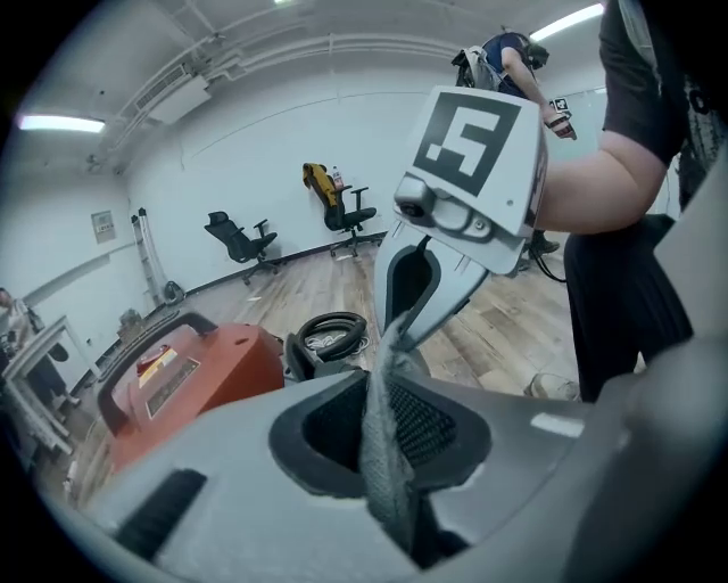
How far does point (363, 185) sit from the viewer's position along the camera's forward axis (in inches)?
88.03

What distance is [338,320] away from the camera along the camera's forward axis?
0.803 metres

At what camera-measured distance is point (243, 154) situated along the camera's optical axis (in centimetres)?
173.6

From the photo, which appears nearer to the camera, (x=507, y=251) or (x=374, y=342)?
(x=507, y=251)

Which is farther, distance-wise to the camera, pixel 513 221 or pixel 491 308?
pixel 491 308

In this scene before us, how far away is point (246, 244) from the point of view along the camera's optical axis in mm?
1877

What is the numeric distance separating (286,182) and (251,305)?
178.7 centimetres

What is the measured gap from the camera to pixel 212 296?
6.084 feet

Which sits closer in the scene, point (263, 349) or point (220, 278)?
point (263, 349)

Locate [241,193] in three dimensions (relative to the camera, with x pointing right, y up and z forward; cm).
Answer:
(-187.1, 136.3, 196.5)

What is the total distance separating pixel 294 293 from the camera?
133.2cm

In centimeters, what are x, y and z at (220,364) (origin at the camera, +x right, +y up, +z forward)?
(-10.1, -5.3, 8.8)

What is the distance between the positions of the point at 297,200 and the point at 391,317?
2598 millimetres

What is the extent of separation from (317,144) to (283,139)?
49.2 centimetres

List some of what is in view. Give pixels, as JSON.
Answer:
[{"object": "grey dust bag", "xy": [381, 435]}]

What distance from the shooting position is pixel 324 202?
72.34 inches

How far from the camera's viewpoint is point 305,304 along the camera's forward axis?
1114mm

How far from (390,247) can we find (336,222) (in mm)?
1916
